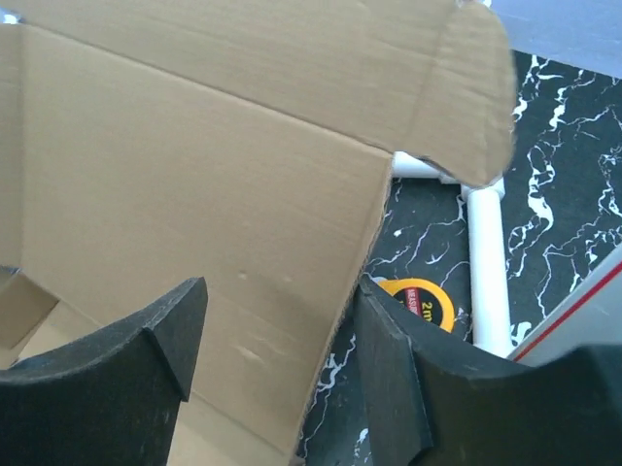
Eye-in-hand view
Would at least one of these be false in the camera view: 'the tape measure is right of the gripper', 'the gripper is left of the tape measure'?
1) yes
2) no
2)
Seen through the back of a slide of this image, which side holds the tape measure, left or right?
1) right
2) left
2)
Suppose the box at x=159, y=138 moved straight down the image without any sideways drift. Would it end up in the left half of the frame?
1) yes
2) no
1)
